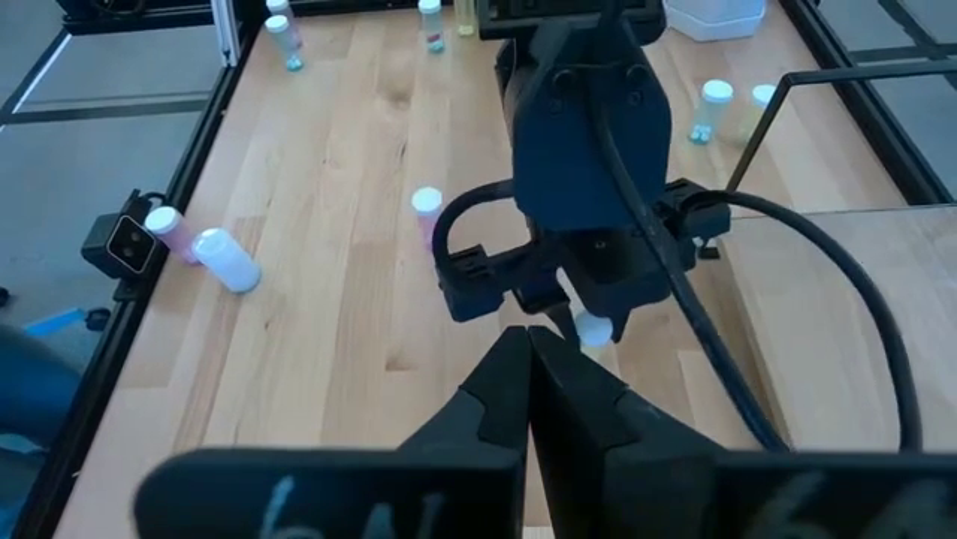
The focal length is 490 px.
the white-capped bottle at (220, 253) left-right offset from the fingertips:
228mm to the left
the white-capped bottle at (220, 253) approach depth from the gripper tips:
293mm
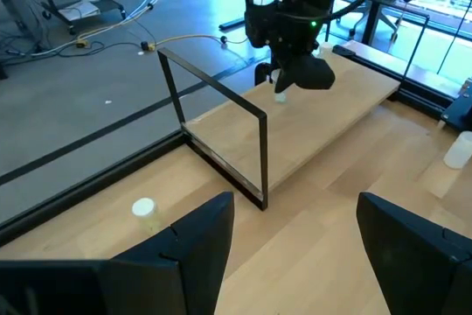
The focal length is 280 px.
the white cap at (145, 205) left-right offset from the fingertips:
165mm to the left
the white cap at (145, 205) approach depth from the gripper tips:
214mm
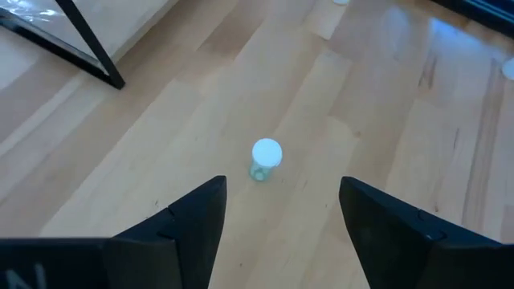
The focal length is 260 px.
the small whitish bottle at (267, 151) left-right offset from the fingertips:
4mm to the left
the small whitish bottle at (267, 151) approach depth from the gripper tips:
117mm
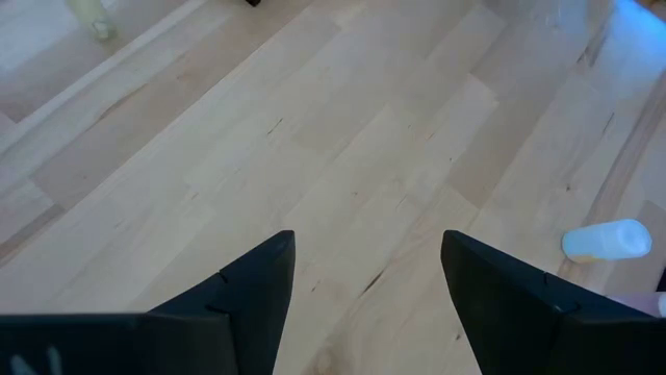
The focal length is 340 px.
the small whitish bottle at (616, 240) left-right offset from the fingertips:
225mm to the right
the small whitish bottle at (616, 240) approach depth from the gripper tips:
153mm
